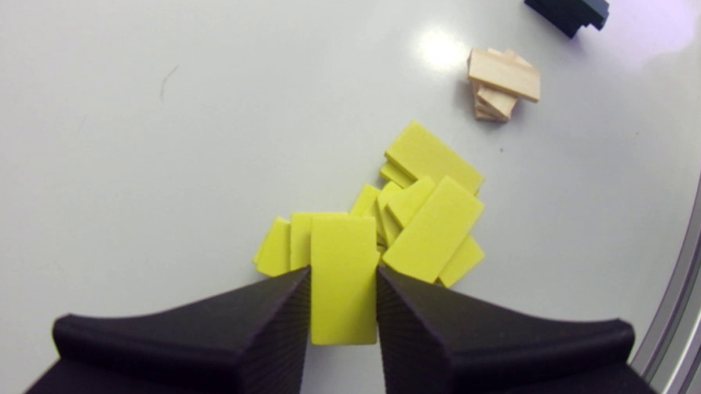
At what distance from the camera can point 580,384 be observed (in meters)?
0.043

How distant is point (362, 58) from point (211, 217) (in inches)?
4.39

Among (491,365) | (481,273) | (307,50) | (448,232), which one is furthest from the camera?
(307,50)

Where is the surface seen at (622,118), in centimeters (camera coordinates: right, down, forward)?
(17.8, -4.9, 17.8)

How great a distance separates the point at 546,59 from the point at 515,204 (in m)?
0.099

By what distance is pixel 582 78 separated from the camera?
183mm

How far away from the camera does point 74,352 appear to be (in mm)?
42

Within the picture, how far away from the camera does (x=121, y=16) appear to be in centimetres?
18.5

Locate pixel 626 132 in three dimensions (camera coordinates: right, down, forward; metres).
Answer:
(0.179, -0.039, 0.176)

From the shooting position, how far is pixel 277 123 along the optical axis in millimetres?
170

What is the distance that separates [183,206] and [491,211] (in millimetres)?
149

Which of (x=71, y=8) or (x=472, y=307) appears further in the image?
(x=71, y=8)

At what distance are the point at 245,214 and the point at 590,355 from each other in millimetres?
146

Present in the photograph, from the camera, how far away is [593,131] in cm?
17.5

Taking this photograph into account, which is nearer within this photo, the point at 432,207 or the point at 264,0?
the point at 432,207

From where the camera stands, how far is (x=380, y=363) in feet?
0.480

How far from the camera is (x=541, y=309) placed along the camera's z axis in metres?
0.153

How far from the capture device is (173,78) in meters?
0.174

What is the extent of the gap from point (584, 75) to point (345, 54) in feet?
0.503

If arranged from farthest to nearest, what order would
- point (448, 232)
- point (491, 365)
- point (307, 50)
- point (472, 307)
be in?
point (307, 50), point (448, 232), point (472, 307), point (491, 365)

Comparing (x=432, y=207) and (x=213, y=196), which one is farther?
(x=213, y=196)

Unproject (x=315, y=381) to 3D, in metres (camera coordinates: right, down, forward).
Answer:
(-0.015, 0.083, 0.144)

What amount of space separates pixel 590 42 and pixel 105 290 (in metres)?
0.336
